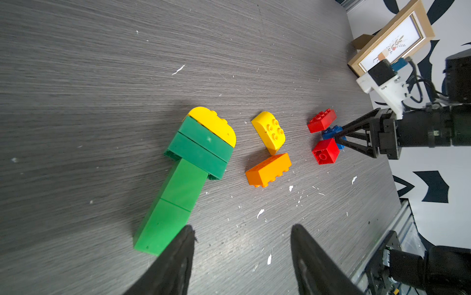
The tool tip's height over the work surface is 108mm.
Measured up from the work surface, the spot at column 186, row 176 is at 32mm.
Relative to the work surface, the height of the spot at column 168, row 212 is 33mm.
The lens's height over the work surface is 196mm.
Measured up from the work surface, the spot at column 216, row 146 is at 33mm.
